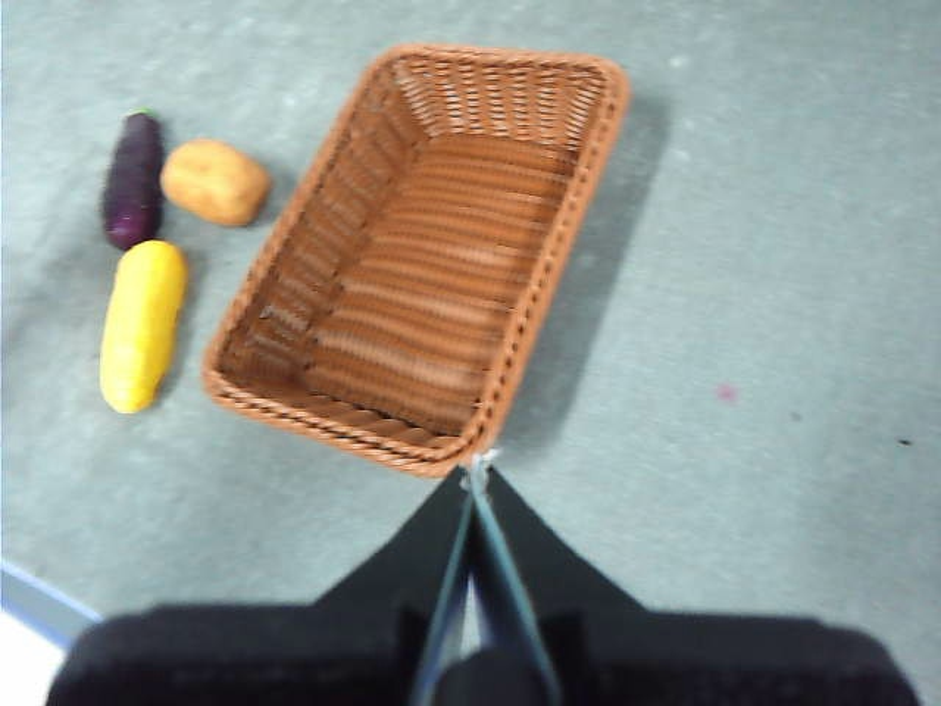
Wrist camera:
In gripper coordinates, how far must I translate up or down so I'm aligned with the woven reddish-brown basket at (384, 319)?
7.2 centimetres down
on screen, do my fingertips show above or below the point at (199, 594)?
Above
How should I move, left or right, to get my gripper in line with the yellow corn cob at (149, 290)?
Left
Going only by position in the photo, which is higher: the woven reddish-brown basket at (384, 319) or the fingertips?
The woven reddish-brown basket at (384, 319)
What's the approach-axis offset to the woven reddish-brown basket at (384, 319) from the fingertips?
31.4 centimetres
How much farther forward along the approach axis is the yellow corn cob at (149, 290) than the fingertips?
35.0 centimetres
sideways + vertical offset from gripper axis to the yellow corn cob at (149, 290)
24.0 centimetres to the left and 6.1 centimetres down
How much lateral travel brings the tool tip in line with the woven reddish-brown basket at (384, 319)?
6.6 centimetres to the left
